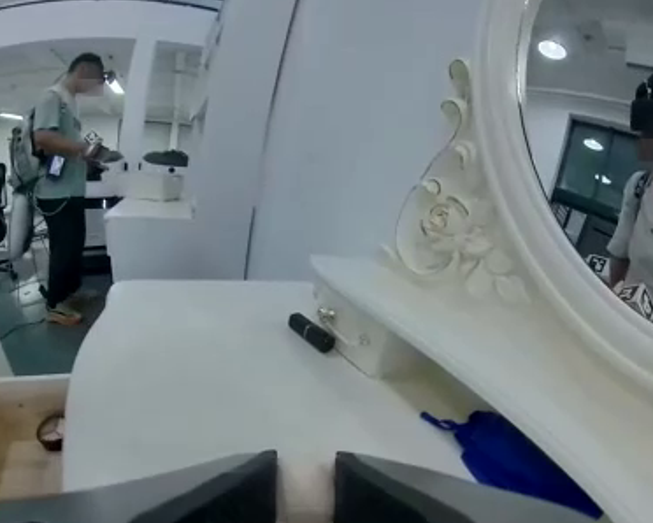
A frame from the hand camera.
**whats closer to the camera pixel <232, 160> or pixel <351, 472>
Reply in plain English.**
Should be pixel <351, 472>.

**whats closer to the camera pixel <172, 355> or pixel <344, 104>
Reply in plain English.**
Should be pixel <172, 355>.

**whats closer to the camera pixel <388, 392> or pixel <127, 237>
Reply in plain English.**
Should be pixel <388, 392>.

